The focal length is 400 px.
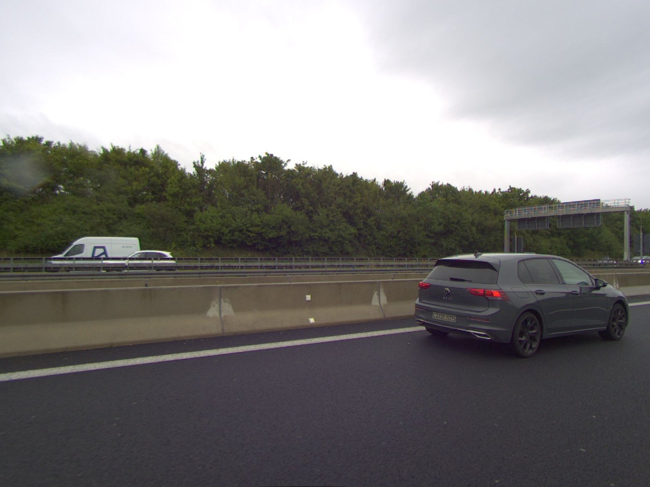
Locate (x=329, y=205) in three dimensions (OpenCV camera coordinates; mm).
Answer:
(584, -4818, 52208)

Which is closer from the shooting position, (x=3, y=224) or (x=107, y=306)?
(x=107, y=306)

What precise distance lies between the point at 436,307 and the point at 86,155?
1913 inches

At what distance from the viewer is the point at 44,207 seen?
36.5m

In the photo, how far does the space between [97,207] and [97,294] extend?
38914 millimetres

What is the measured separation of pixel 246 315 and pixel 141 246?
24.3 metres

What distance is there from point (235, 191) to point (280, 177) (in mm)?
7845

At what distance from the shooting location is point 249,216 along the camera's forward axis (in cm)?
4572

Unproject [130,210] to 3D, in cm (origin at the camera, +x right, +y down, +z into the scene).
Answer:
(-2057, -333, 4130)

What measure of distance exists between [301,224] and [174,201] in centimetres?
1480

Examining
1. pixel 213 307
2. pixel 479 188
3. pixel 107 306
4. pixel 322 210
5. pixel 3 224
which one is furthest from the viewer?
pixel 479 188

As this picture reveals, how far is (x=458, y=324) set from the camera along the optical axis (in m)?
5.12

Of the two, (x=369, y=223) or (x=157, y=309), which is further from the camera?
(x=369, y=223)

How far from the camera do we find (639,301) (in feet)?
40.3

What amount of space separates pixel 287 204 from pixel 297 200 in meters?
7.26

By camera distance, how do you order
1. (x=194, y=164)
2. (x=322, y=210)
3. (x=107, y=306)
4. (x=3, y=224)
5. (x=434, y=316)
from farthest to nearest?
(x=322, y=210), (x=194, y=164), (x=3, y=224), (x=107, y=306), (x=434, y=316)

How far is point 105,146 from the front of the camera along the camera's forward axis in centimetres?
4539

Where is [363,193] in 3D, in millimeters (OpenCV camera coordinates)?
(5555, -7076, 58906)

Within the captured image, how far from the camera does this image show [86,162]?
142 feet

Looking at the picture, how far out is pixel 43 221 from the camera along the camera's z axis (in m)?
35.1

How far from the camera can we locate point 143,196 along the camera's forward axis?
4401cm

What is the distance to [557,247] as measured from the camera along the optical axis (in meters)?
81.1

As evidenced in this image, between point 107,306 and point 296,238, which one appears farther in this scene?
point 296,238
